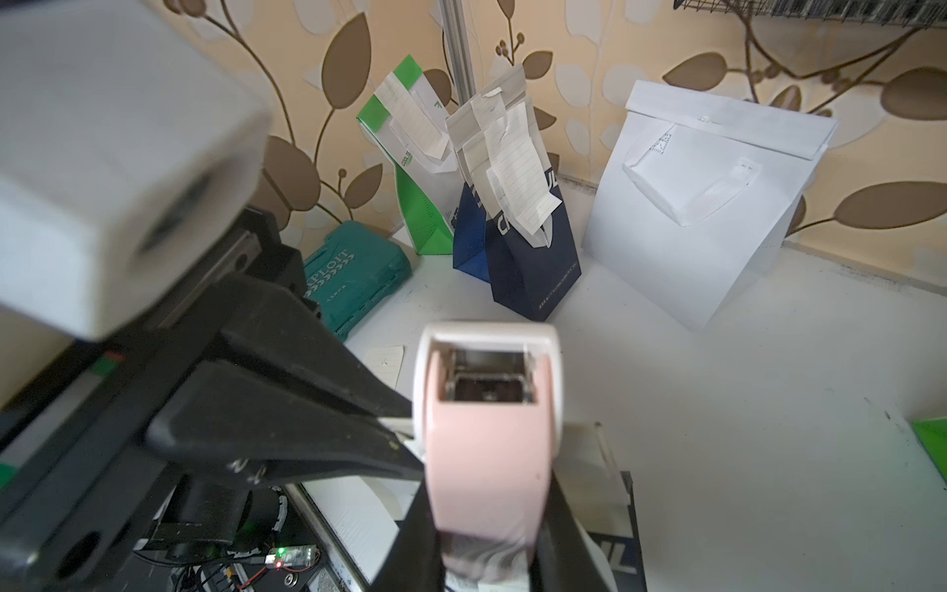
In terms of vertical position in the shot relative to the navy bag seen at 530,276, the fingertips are further down.
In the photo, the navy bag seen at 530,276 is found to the right of the gripper.
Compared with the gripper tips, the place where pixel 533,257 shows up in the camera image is higher.
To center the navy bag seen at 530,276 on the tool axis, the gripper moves 6.8 cm right and 10.7 cm down.
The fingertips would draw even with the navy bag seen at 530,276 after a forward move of 36.8 cm.
